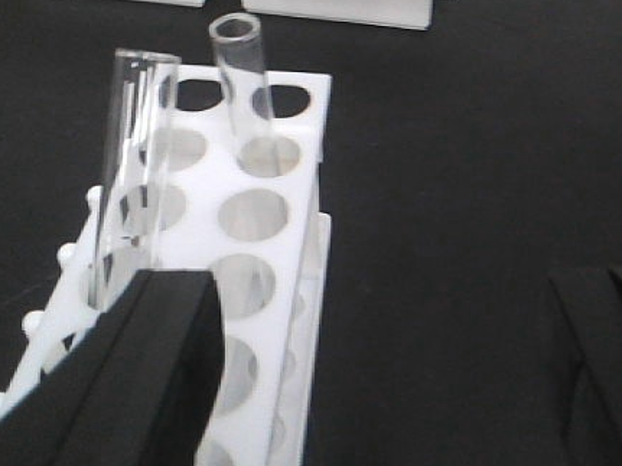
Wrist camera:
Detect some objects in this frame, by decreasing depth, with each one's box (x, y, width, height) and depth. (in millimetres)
1. glass test tube: [209, 13, 74, 164], 218 mm
2. glass test tube: [88, 49, 92, 261], 200 mm

